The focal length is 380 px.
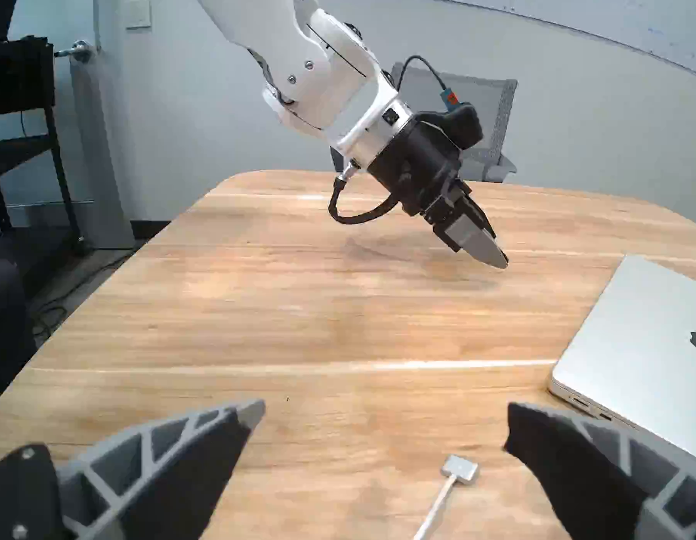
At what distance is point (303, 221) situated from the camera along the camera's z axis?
0.49 metres

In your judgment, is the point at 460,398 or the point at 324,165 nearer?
the point at 460,398

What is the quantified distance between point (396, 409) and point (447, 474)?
53 mm

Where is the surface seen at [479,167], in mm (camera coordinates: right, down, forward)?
(455, -369, 1297)

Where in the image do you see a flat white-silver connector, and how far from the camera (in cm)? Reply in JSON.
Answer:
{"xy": [460, 473], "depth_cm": 18.6}

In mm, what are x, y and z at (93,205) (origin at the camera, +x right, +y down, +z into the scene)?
(-1299, -342, 1877)

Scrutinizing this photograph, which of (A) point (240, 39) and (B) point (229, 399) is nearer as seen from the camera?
(B) point (229, 399)

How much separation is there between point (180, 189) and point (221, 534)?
2040mm

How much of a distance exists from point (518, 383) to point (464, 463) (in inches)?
3.58

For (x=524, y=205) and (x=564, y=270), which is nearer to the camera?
(x=564, y=270)

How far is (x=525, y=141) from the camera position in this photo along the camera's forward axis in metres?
1.96

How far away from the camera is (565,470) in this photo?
7.6 centimetres

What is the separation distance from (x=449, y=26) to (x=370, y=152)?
5.671 ft

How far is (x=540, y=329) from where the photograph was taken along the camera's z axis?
31.2cm

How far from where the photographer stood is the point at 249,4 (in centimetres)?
30.3

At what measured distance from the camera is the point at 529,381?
0.842ft

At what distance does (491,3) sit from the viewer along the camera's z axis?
63.77 inches

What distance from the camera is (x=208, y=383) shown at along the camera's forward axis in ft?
0.80
